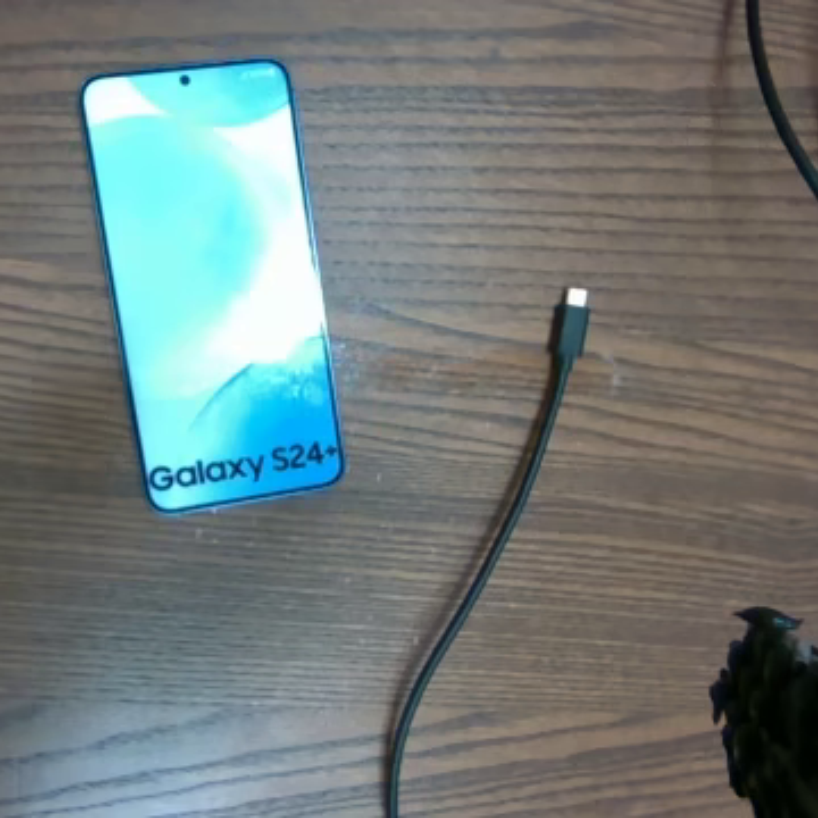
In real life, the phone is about 15.5 centimetres long.
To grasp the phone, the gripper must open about 7.4 centimetres.
